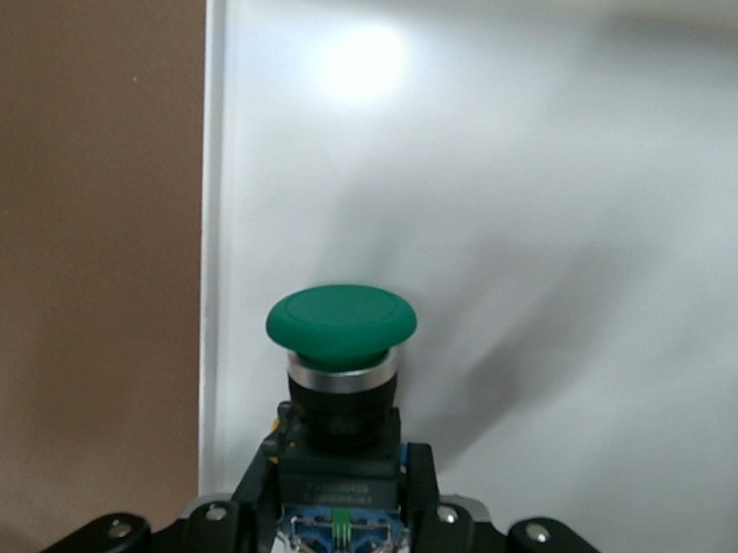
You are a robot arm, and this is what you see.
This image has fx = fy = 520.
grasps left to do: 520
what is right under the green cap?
a silver metal ring is right under the green cap.

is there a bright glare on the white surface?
yes, there is

closer to camera: pixel (158, 468) or the button seen at (340, 420)? Tell me briefly.
The button seen at (340, 420) is in front.

What's the length of the vector from pixel (441, 424) to pixel (718, 421) (inches)? Tell me briefly.
Roughly 5 in.

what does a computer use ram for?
short-term working memory

Roughly how far is the button seen at (340, 420) from pixel (158, 468) in the actual scene (inches)? Tell me briefly.
They're about 7 in apart.

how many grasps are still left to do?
520 grasps

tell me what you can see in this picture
a black gripper is holding a green mushroom-style push button with a silver ring over a white surface with a raised edge, with a brown area to the left.

